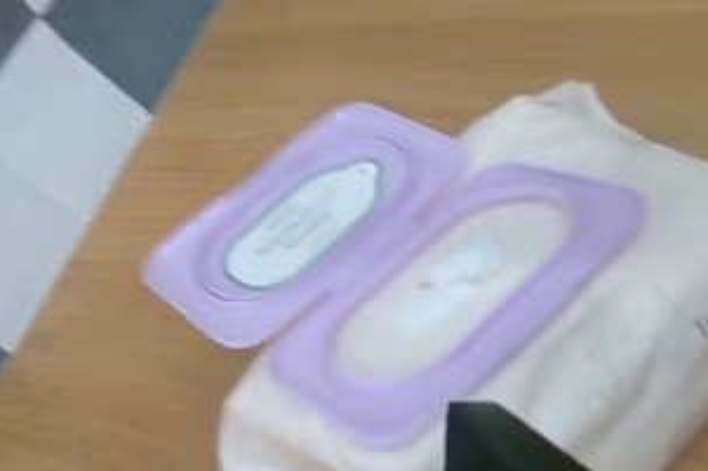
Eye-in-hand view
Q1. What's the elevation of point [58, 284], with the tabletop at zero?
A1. 0.000 m

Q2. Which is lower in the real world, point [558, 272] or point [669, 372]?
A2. point [669, 372]

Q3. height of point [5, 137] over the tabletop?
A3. 0.056 m

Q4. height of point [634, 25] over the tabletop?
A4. 0.000 m

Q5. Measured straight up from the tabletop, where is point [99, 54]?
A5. 0.039 m

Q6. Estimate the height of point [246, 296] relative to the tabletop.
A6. 0.076 m

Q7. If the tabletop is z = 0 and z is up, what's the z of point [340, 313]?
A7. 0.076 m

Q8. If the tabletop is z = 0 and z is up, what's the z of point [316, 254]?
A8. 0.070 m

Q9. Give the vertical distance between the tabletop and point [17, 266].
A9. 0.018 m

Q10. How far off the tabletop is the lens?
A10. 0.292 m

